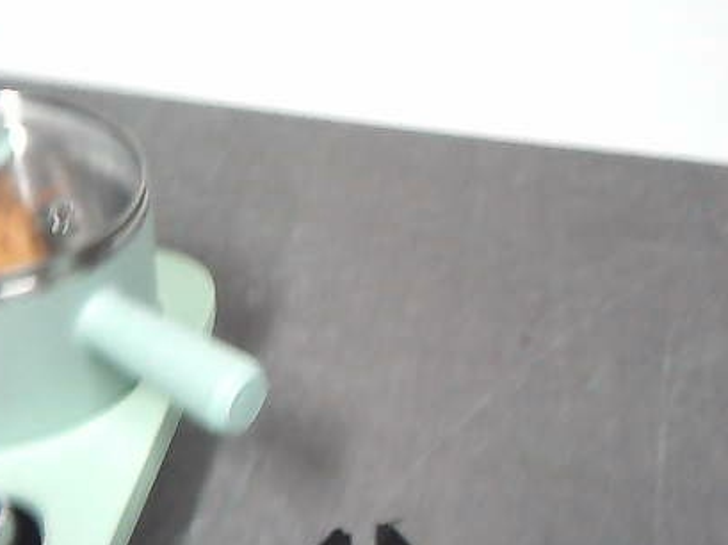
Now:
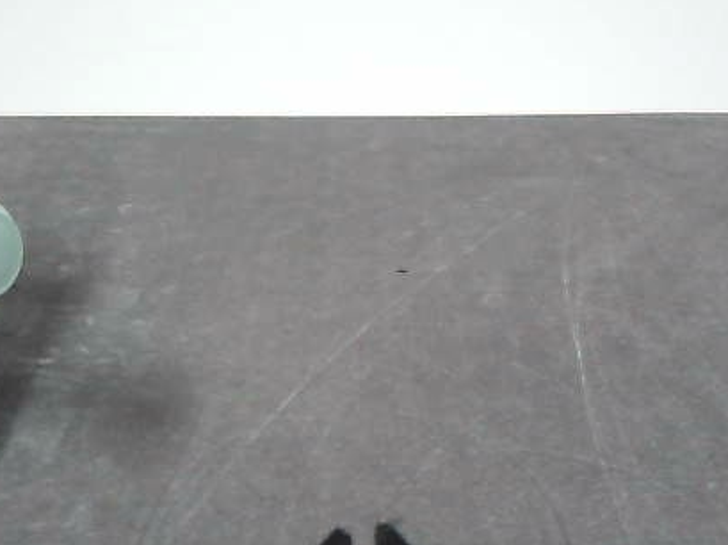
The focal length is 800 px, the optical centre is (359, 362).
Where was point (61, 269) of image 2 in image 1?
[249, 296]
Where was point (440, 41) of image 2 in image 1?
[599, 81]
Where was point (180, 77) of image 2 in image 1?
[353, 83]
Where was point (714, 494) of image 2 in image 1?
out of view
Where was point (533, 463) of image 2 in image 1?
out of view
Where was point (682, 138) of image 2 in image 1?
out of view
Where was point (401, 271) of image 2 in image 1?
[524, 339]
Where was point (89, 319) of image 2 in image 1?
[270, 356]
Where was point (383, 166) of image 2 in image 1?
[523, 208]
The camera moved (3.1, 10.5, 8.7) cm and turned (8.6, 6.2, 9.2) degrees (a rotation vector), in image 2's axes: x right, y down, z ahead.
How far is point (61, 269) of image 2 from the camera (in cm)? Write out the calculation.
Same point in image 1: (249, 296)
Lens distortion: small
Corrected for the turn = (249, 296) rotated by (-8.6, -6.2, -9.2) degrees = (160, 442)
Parallax in y = 442 − 269 = 173 px
Pixels from centre = 442 − 362 = 80 px
Depth = (focal length × move down − pixels from centre × move ahead) ÷ parallax = (800 × 10.5 − 80 × 8.7) ÷ 173 = (8400 − 696) ÷ 173 = 7704 ÷ 173 = 44.5 cm
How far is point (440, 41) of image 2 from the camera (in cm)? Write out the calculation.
Same point in image 1: (599, 81)
Lens distortion: small
Corrected for the turn = (599, 81) rotated by (-8.6, -6.2, -9.2) degrees = (464, 189)
Parallax in y = 189 − 41 = 148 px
Pixels from centre = 189 − 362 = -173 px
Depth = (focal length × move down − pixels from centre × move ahead) ÷ parallax = (800 × 10.5 − (-173) × 8.7) ÷ 148 = (8400 − (-1505.1)) ÷ 148 = 9905.1 ÷ 148 = 66.9 cm
